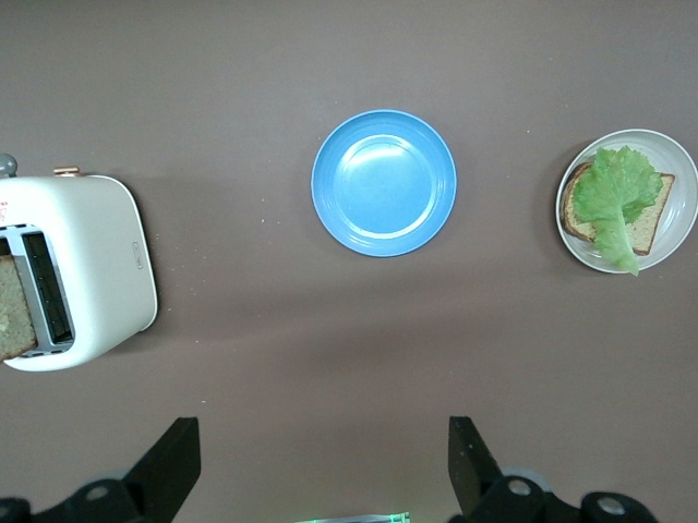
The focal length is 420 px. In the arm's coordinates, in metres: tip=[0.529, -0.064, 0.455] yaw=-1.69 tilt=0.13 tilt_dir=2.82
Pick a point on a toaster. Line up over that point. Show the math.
Toaster: at (71, 229)
Where the gripper would land: (353, 242)
Gap right in the image ≈ -0.308 m
Gap up in the image ≈ 0.041 m
Image right, in the arm's axes = (cos(yaw), sin(yaw)) = (cos(-1.69), sin(-1.69)) = (-0.119, -0.993)
Image up, in the arm's axes = (-sin(yaw), cos(yaw)) = (0.993, -0.119)
Move = gap right × image right + gap up × image up = -0.308 × (-0.119, -0.993) + 0.041 × (0.993, -0.119) = (0.077, 0.301) m
Target = tip + move = (0.529, -0.064) + (0.077, 0.301) = (0.606, 0.237) m
Distance to move = √(0.077² + 0.301²) = 0.311 m
Lined up before the move (within 0.02 m)? 0.311 ≥ 0.02, so no
